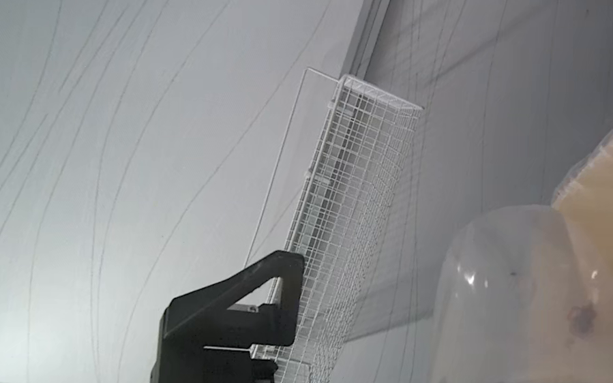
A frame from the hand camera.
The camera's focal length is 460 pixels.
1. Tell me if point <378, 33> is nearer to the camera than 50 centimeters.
No.
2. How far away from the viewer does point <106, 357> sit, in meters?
About 0.658 meters.
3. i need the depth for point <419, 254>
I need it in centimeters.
About 63.9 centimeters.
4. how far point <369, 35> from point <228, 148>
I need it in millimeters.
About 223 millimeters.
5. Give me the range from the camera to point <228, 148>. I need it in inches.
About 24.7 inches.
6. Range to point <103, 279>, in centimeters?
About 64.8 centimeters.
